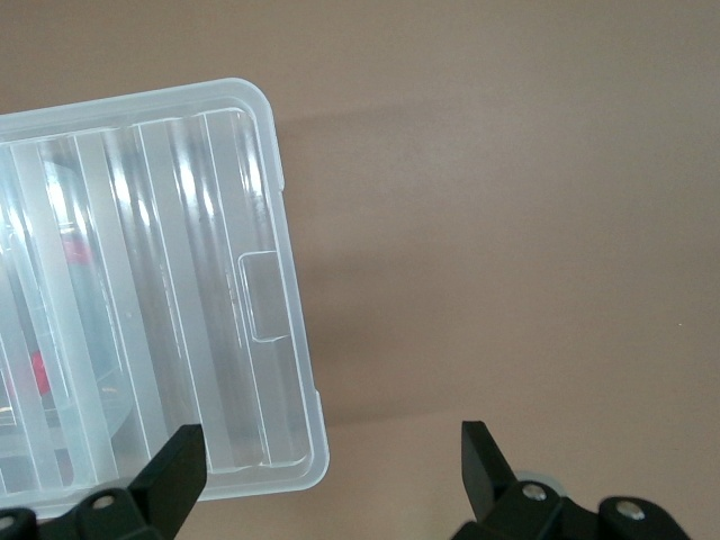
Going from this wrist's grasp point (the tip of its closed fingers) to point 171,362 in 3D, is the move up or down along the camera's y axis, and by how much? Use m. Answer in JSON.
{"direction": "down", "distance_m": 0.033}

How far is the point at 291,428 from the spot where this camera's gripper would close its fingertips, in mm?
290

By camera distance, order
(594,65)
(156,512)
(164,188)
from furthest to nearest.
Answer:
1. (594,65)
2. (164,188)
3. (156,512)

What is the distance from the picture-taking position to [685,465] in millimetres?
613

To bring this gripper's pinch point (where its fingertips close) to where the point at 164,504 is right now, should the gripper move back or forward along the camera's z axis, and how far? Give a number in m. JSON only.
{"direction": "back", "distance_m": 0.045}

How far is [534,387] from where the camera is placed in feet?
1.97

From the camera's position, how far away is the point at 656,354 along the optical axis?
0.59 metres

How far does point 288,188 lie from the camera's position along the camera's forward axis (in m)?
0.57

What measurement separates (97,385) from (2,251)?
0.16m

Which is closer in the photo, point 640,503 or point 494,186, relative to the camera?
point 640,503

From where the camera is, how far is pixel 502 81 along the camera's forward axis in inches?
21.22

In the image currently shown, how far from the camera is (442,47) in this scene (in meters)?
0.54

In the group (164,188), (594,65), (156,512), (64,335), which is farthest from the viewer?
(594,65)

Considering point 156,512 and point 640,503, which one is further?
point 156,512

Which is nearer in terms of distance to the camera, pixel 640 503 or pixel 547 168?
pixel 640 503

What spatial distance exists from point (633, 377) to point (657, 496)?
188 millimetres

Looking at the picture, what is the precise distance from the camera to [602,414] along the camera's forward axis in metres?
0.60

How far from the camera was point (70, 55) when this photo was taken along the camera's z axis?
1.792 feet

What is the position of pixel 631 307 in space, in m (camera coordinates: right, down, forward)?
(0.360, 0.048, 0.579)

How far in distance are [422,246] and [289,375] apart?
9.82 inches

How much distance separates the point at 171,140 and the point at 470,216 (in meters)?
0.36

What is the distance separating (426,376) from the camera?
601 mm

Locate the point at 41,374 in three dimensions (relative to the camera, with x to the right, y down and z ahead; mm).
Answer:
(-342, 109, 458)

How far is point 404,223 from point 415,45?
8.64 inches

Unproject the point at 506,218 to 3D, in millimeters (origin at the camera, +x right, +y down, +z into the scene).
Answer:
(187, -69, 565)

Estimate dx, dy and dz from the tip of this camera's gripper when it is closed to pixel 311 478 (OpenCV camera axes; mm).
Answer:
(-40, 143, 261)

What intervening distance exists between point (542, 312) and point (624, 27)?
1.199ft
